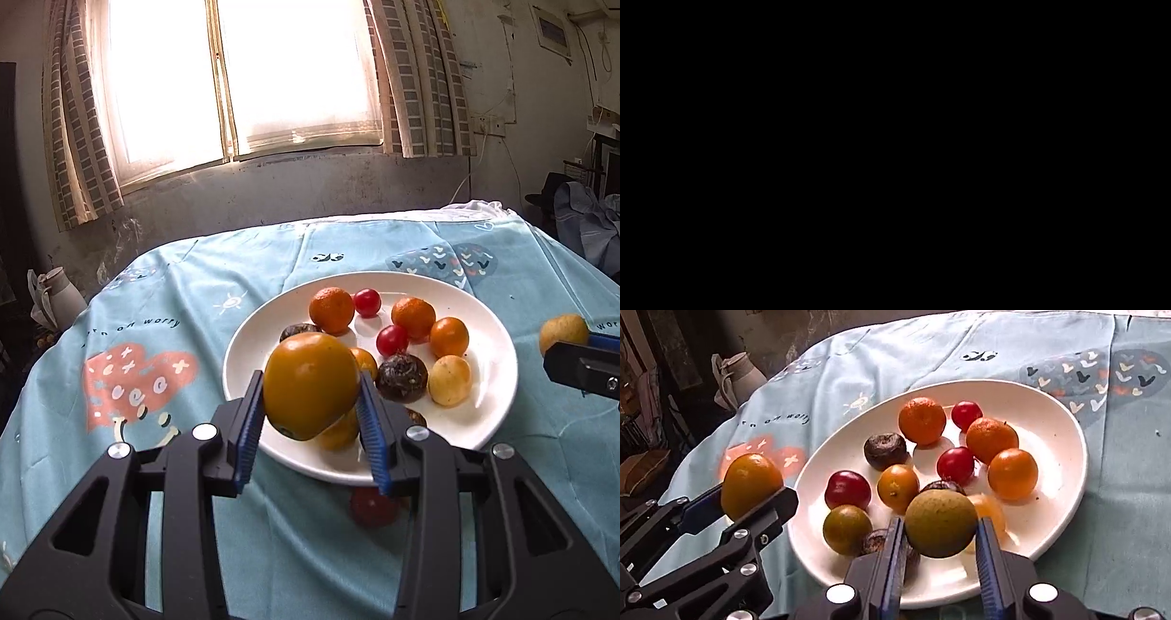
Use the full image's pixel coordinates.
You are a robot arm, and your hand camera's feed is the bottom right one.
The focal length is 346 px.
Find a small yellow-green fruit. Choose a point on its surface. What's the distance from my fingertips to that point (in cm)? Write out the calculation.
Where the fingertips would meet: at (946, 536), depth: about 12.9 cm
Small yellow-green fruit: at (941, 524), depth: about 11.9 cm
Forward = object depth - fingertip depth = 11.9 - 12.9 = -1.0 cm
Right of the fingertips: about -0.2 cm
Down from the fingertips: about -0.7 cm
Straight-line distance = sqrt(forward^2 + right^2 + down^2) = sqrt((-1.0)^2 + (-0.2)^2 + (-0.7)^2) = 1.2 cm
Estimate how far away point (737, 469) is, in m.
0.164
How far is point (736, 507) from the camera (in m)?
0.161
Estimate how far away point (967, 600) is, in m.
0.205
